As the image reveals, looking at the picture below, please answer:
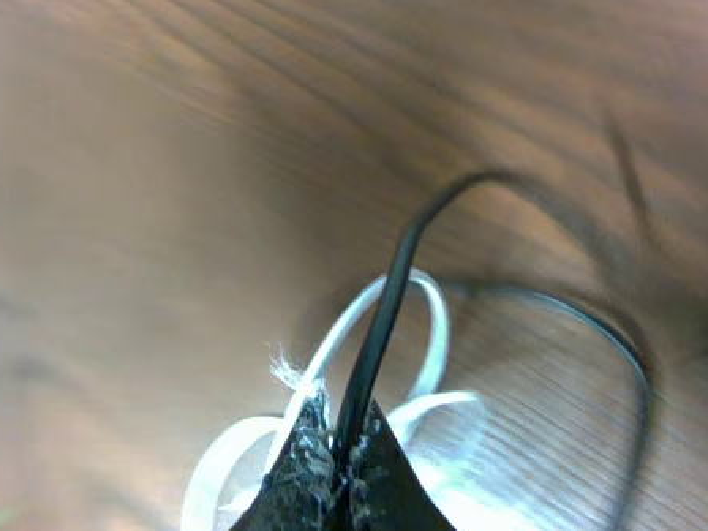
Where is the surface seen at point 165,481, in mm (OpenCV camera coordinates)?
(-90, 103, 238)

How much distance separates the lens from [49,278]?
314 mm

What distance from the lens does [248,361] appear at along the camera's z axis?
0.738ft

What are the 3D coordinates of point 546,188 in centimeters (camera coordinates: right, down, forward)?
(6.4, -2.6, 17.5)

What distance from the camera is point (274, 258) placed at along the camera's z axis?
227 mm

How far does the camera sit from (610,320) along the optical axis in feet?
0.523

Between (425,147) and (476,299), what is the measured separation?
0.203ft

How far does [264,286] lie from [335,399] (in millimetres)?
60

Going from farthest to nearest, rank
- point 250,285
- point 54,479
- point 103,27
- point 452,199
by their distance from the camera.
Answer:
point 103,27, point 54,479, point 250,285, point 452,199

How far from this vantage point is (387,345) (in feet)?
0.629

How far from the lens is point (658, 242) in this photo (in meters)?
0.157

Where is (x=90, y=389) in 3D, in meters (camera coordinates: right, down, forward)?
(-0.147, 0.069, 0.277)

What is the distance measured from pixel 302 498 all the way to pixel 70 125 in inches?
13.71

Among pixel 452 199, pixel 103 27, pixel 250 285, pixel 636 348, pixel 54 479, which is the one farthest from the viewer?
pixel 103 27

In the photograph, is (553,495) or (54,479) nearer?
(553,495)

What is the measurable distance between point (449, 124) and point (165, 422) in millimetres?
189

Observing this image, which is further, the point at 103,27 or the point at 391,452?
the point at 103,27

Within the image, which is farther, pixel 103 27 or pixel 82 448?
pixel 103 27

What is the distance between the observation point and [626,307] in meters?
0.158

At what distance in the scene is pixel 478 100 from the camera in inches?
7.55

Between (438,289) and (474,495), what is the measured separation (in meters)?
0.070

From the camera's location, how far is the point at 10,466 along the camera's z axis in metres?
0.305

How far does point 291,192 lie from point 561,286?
119mm
